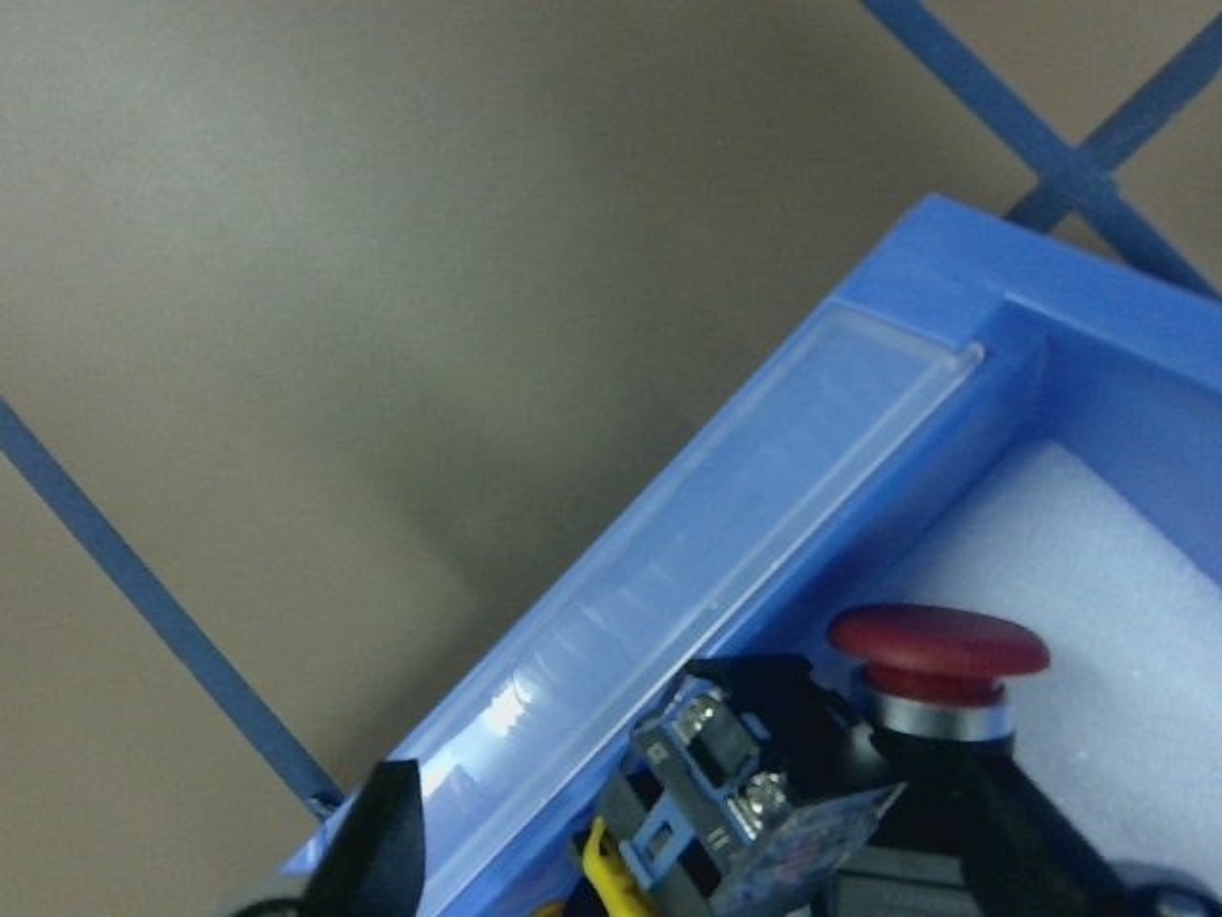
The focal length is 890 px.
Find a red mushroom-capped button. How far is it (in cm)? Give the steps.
Position in the image: (930, 654)
Edges: (830, 638), (1037, 670)
Apparent span = √((1037 - 830)² + (670 - 638)²) = 209 px
Actual span ≈ 3.6 cm
Distance = focal length · actual span / apparent span = 890 · 3.6 / 209 = 15.3 cm
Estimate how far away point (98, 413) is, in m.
0.239
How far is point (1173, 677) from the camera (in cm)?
19.3
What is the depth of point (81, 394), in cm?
23.9
